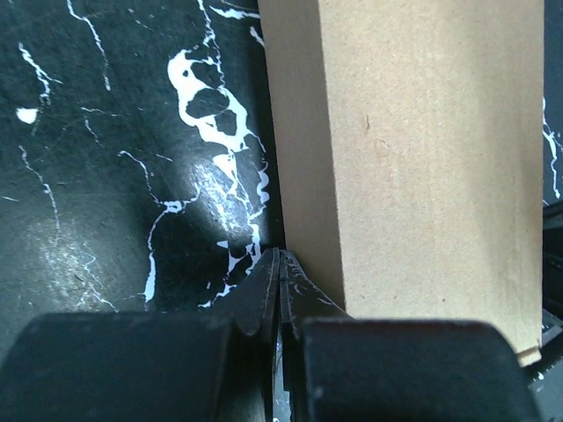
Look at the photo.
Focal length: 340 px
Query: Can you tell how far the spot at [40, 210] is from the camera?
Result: 4.8 inches, roughly.
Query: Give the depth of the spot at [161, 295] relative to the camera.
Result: 5.4 inches or so.
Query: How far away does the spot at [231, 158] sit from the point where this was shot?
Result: It's 5.6 inches away.
